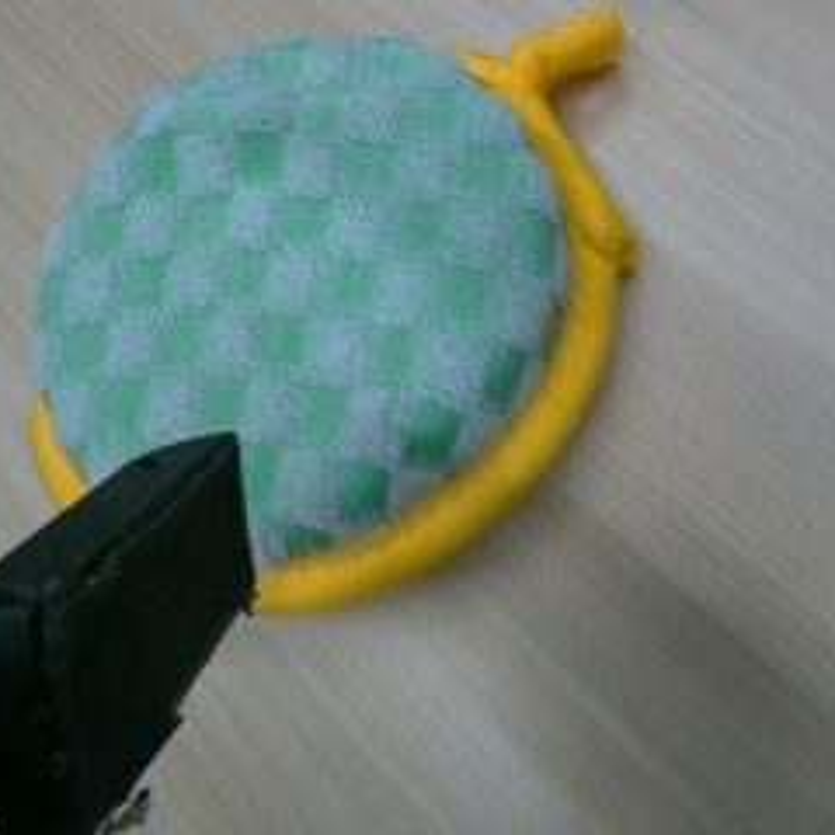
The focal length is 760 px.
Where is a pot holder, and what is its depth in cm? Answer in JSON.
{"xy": [311, 297], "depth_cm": 13.3}
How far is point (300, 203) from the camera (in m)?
0.14
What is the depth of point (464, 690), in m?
0.14
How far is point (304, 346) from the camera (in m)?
0.13
